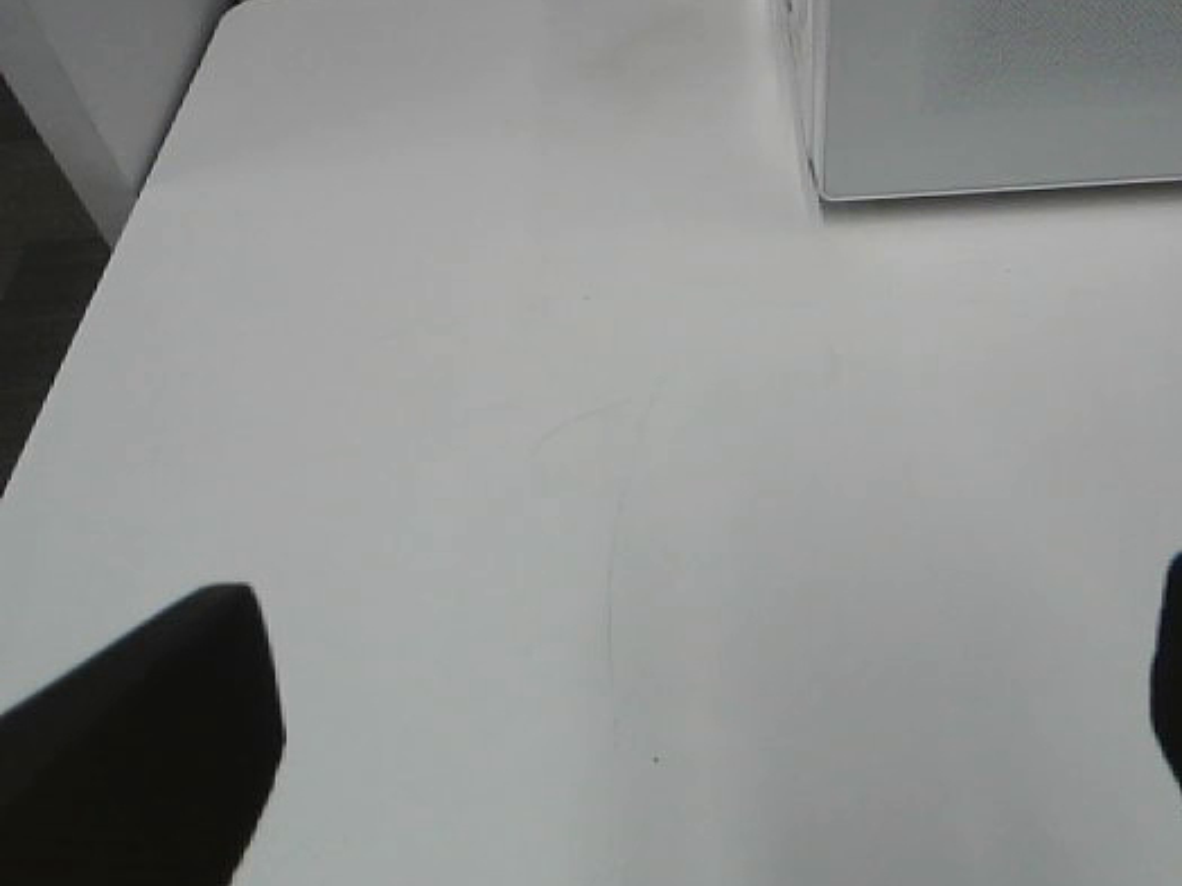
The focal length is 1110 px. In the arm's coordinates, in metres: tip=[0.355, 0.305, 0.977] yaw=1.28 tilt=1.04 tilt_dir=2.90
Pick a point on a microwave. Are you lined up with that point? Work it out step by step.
Microwave: at (989, 48)
Spot straight below the gripper: below the image
Error right in the image ≈ 0.103 m
Error up in the image ≈ 0.345 m
Image right, in the arm's axes = (cos(yaw), sin(yaw)) = (cos(1.28), sin(1.28)) = (0.287, 0.958)
Image up, in the arm's axes = (-sin(yaw), cos(yaw)) = (-0.958, 0.287)
Move = error right * image right + error up * image up = 0.103 * (0.287, 0.958) + 0.345 * (-0.958, 0.287) = (-0.301, 0.198) m
Target = tip + move = (0.355, 0.305) + (-0.301, 0.198) = (0.054, 0.503) m
Distance to move = sqrt((-0.301)^2 + 0.198^2) = 0.360 m
Lined up (within 0.02 m)? 0.360 >= 0.02, so no
